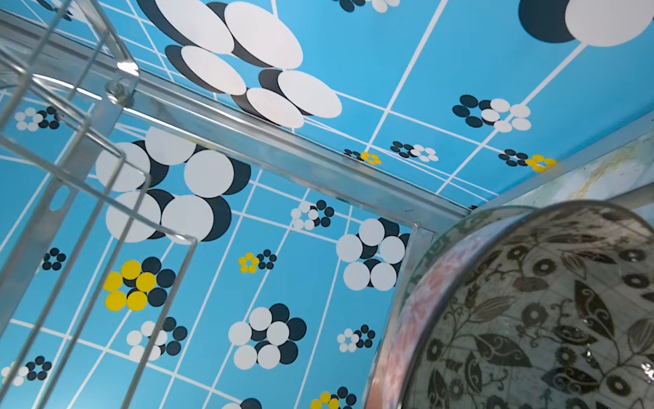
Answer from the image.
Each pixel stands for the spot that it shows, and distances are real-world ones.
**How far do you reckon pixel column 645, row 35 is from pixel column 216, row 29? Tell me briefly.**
Just about 42.2 centimeters.

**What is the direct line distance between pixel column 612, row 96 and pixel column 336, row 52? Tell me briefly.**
Just about 26.4 centimeters.

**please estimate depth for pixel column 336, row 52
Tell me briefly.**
Depth: 39.4 centimeters.

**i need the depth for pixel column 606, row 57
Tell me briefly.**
About 25.1 centimeters from the camera.

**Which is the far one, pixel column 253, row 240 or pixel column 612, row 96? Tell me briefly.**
Pixel column 253, row 240 is the more distant one.

